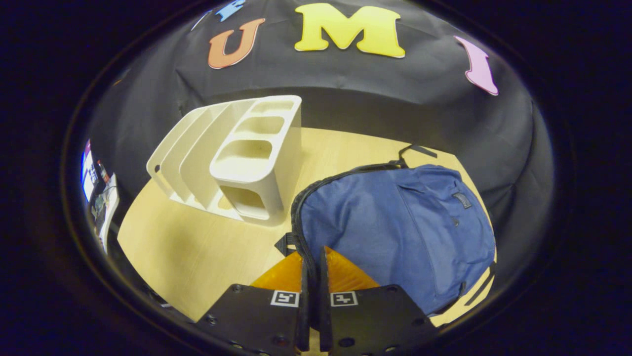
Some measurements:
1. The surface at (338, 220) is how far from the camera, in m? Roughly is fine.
Roughly 0.27 metres.
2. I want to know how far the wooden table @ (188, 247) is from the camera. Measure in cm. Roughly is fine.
Looks like 29 centimetres.
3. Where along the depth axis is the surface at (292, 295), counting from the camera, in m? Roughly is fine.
Approximately 0.07 metres.
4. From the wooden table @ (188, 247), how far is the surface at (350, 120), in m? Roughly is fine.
Close to 0.68 metres.
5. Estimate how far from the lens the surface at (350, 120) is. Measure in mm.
I'd say 538 millimetres.
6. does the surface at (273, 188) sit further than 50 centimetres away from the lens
no
